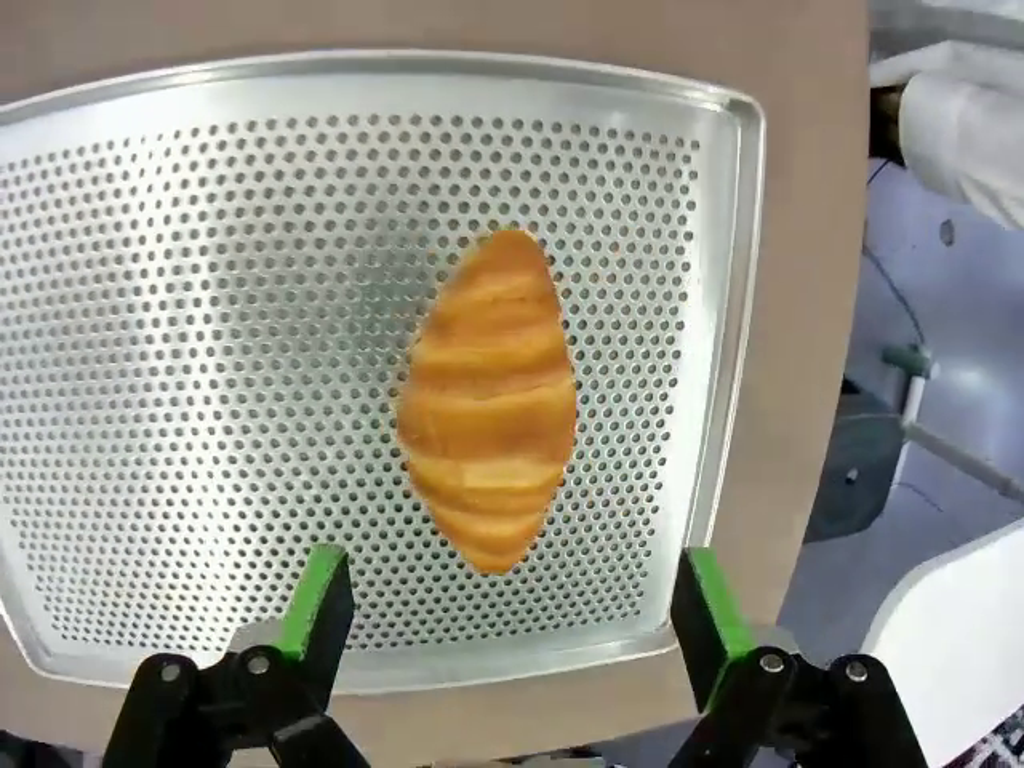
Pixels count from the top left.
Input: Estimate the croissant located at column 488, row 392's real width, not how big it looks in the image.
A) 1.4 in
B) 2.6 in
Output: B
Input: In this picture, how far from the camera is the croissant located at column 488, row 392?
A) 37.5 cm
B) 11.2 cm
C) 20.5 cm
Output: C
